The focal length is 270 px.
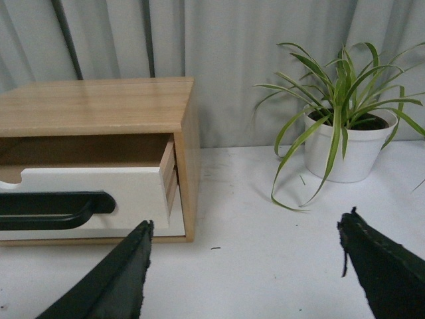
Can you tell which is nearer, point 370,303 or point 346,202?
point 370,303

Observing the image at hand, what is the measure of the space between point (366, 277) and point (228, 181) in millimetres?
509

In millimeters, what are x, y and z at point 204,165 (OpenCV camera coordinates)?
(-21, 8, 657)

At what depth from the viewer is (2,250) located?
443 millimetres

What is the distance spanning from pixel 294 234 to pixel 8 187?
405 millimetres

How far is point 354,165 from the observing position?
21.19 inches

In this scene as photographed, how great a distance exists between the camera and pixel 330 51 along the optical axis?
594 mm

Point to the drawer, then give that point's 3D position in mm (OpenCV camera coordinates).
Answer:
(93, 183), at (-121, 21, 266)

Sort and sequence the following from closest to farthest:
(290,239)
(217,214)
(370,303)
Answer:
(370,303), (290,239), (217,214)

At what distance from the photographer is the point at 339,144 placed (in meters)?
0.50

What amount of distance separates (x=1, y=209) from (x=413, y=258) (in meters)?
0.33

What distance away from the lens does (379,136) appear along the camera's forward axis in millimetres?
496

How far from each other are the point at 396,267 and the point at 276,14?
583 mm

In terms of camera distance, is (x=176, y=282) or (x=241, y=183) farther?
(x=241, y=183)

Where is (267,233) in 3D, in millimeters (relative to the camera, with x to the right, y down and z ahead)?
(95, 122, 453)

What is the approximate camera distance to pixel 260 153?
27.58 inches

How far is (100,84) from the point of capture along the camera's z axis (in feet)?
1.75

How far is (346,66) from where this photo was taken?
0.45 meters
